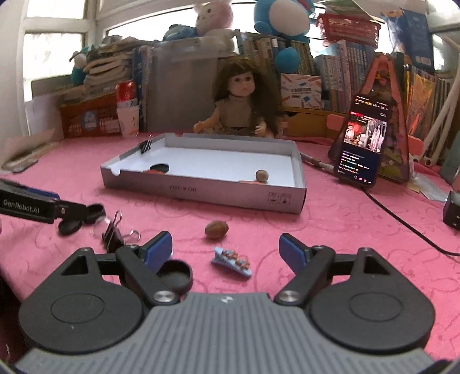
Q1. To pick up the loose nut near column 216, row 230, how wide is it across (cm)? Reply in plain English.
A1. The loose nut near column 216, row 230 has a width of 2.2 centimeters.

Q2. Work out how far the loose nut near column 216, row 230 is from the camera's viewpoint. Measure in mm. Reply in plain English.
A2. The camera sees the loose nut near column 216, row 230 at a depth of 207 millimeters.

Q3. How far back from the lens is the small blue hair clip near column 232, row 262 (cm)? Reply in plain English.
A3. From the viewpoint of this photo, the small blue hair clip near column 232, row 262 is 16.8 centimeters away.

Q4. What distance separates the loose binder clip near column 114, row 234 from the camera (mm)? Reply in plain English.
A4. The depth of the loose binder clip near column 114, row 234 is 185 millimeters.

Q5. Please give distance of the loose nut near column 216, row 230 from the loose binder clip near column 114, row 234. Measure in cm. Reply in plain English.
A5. From the loose nut near column 216, row 230 to the loose binder clip near column 114, row 234 it is 10.2 centimeters.

